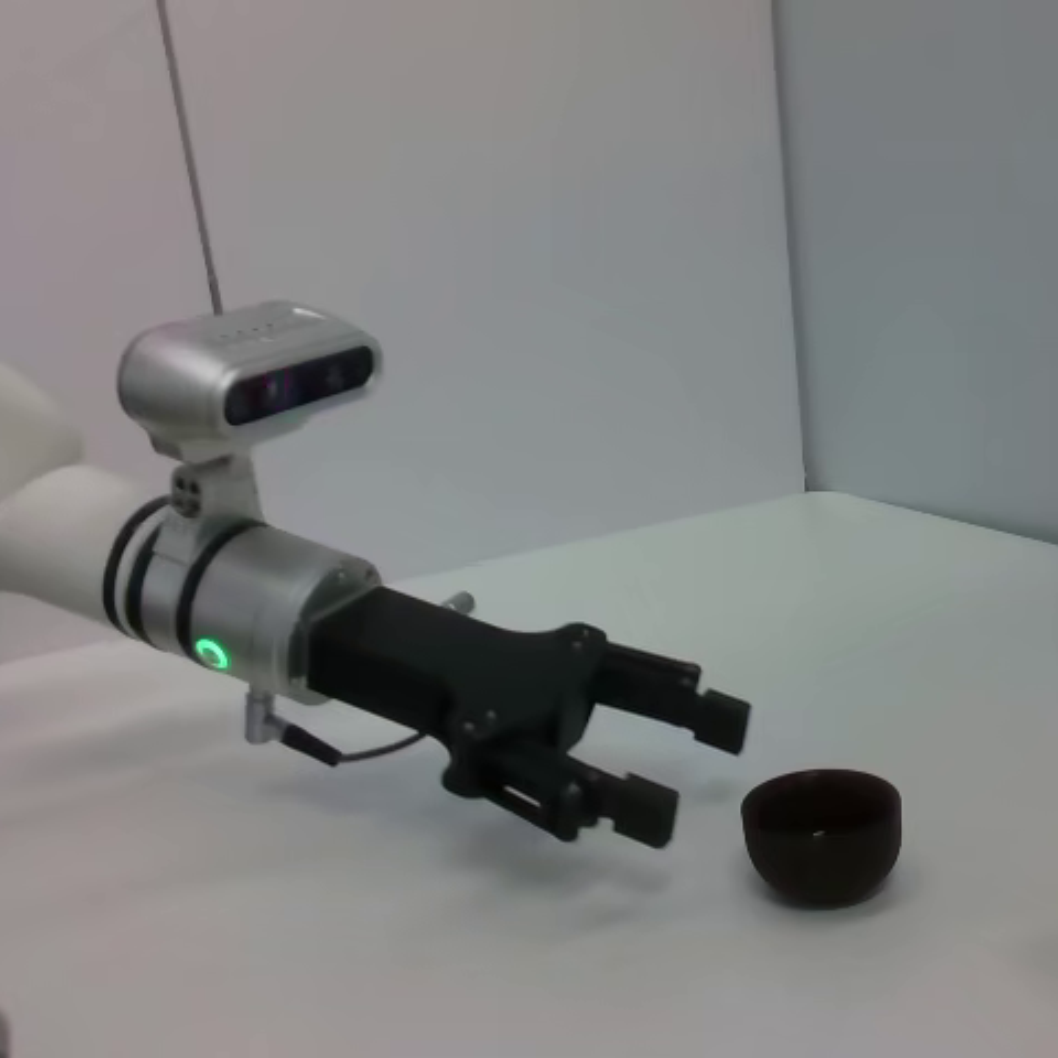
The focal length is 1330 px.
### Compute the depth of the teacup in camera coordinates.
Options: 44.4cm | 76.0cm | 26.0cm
44.4cm

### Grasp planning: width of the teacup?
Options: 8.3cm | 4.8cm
4.8cm

